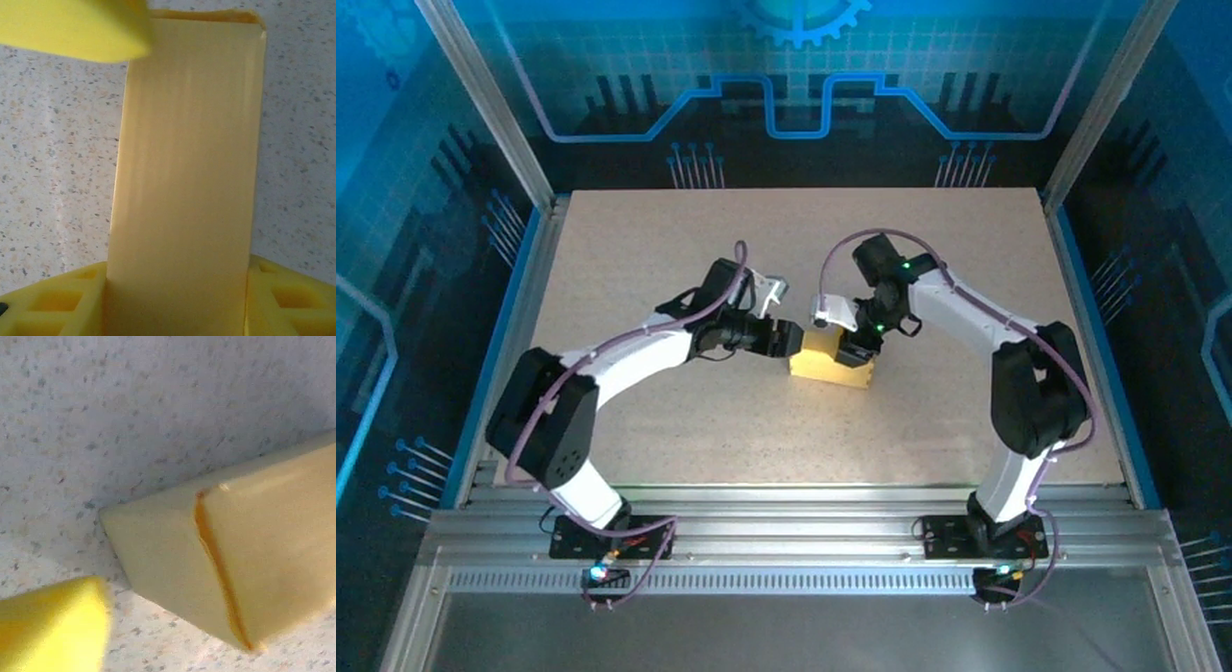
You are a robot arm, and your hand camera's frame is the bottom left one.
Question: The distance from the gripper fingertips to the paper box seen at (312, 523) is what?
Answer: 2.9 centimeters.

